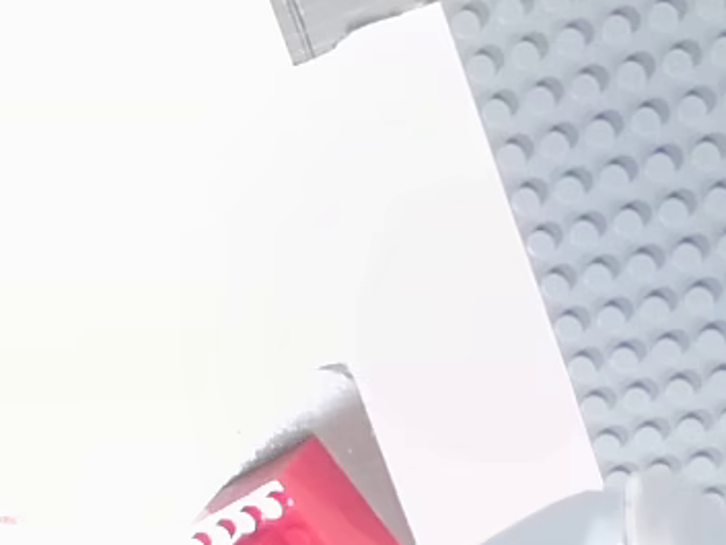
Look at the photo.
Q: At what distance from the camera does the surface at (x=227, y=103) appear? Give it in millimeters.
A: 212 mm
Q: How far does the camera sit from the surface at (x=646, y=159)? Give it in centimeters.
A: 18.5 cm
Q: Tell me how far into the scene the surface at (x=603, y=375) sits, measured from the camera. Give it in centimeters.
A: 20.2 cm
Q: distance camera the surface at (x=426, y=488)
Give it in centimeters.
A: 22.6 cm
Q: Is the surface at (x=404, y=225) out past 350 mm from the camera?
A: no
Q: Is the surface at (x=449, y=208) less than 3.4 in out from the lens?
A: no
